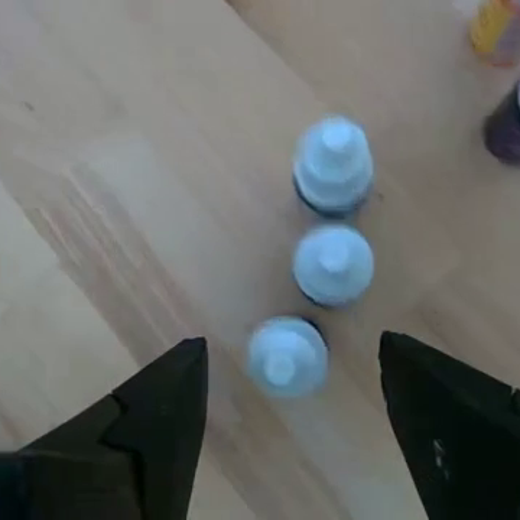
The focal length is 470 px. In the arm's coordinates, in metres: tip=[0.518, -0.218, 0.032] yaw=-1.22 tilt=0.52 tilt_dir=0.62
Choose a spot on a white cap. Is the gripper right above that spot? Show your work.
White cap: pixel (332, 259)
Going straight down, the gripper lands at: (290, 346)
Gap right in the picture ~ 0.009 m
Gap up in the picture ~ 0.017 m
Picture right, in the arm's axes = (cos(yaw), sin(yaw)) = (cos(-1.22), sin(-1.22)) = (0.344, -0.939)
Picture up, in the arm's axes = (-sin(yaw), cos(yaw)) = (0.939, 0.344)
Move = gap right * picture right + gap up * picture up = 0.009 * (0.344, -0.939) + 0.017 * (0.939, 0.344) = (0.019, -0.003) m
Target = tip + move = (0.518, -0.218) + (0.019, -0.003) = (0.537, -0.221) m
Distance to move = sqrt(0.019**2 + (-0.003)**2) = 0.019 m
Lined up (within 0.02 m)? 0.019 < 0.02, so yes
